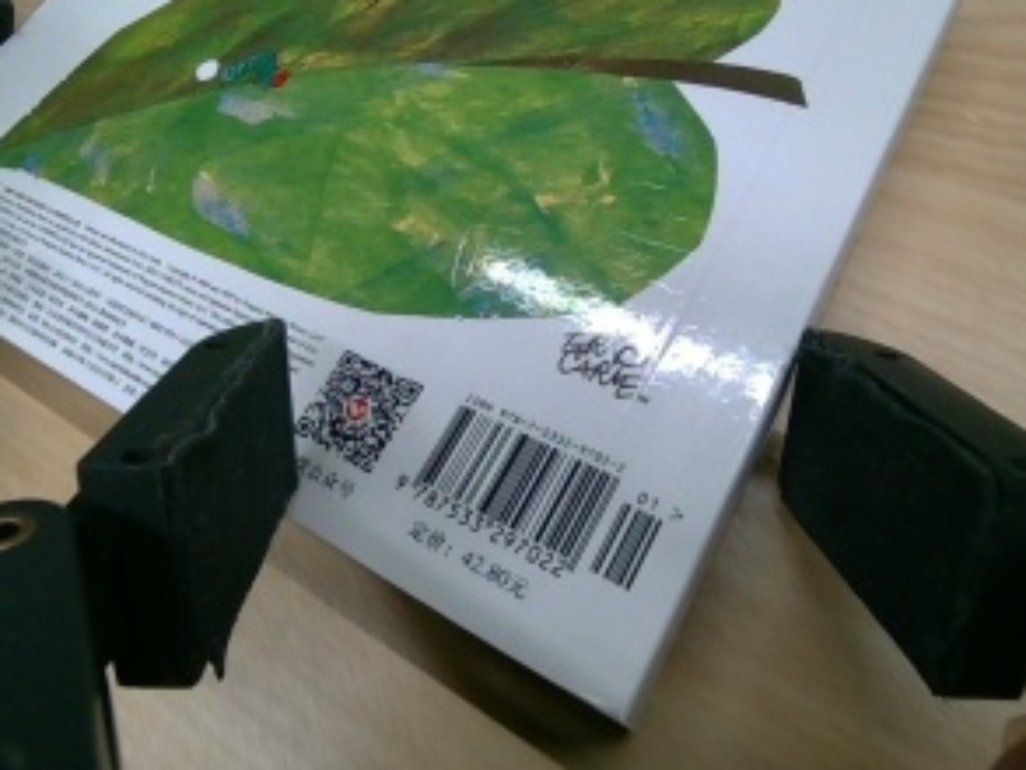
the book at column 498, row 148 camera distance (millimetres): 115
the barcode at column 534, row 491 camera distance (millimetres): 90
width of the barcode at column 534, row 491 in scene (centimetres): 1
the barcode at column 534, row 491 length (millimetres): 21
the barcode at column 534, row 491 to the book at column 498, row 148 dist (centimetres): 5
